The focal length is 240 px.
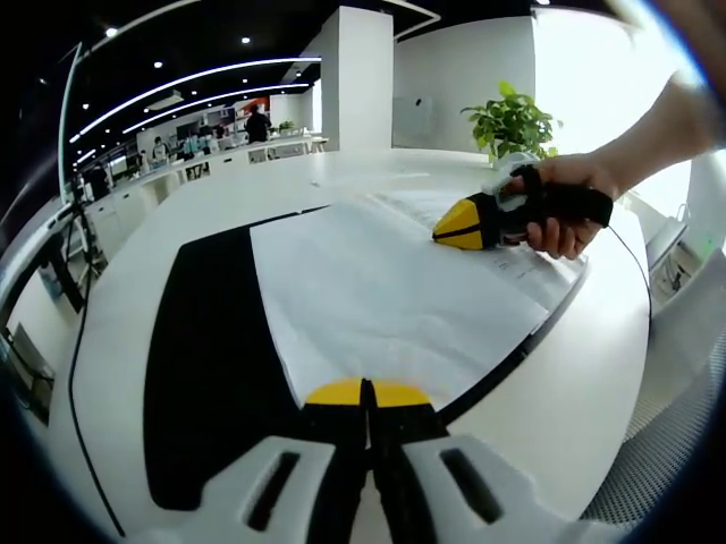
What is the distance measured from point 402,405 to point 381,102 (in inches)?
126.27

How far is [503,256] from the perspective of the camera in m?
0.215

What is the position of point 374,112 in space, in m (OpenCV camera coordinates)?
(0.108, -1.975, 2.486)

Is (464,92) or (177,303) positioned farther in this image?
(464,92)

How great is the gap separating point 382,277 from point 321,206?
8.03 inches

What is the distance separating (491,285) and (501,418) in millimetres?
113

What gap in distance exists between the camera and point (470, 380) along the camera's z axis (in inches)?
4.67

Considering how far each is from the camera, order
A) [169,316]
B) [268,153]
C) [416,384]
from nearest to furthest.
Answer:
[416,384] < [169,316] < [268,153]

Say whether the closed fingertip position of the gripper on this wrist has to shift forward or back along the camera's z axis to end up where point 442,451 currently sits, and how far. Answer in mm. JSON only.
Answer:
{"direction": "back", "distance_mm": 64}

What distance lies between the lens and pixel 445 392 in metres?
0.114

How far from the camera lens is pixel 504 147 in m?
0.652

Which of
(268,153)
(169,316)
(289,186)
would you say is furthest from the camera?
(268,153)

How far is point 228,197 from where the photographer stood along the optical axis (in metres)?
0.443

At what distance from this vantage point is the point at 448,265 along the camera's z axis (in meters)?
0.205

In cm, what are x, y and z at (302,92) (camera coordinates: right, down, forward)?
(-178.0, -502.2, 511.0)

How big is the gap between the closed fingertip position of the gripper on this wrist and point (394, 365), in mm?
20

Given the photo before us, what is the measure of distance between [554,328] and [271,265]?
0.854ft

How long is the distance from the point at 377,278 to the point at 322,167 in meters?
0.571

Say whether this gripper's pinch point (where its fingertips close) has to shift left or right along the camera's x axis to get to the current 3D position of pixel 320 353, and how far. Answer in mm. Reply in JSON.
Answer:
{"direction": "left", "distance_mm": 31}

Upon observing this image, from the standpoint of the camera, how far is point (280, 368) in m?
0.129

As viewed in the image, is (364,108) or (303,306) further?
(364,108)

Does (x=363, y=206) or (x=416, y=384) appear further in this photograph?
(x=363, y=206)

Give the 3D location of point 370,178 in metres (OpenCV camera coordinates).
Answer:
(0.010, -0.212, 0.512)

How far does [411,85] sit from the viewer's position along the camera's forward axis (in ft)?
9.085

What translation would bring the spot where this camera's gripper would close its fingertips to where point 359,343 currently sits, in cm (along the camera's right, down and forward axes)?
(-0.8, -1.4, 2.8)

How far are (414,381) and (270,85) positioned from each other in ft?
23.969

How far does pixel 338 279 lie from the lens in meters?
0.198
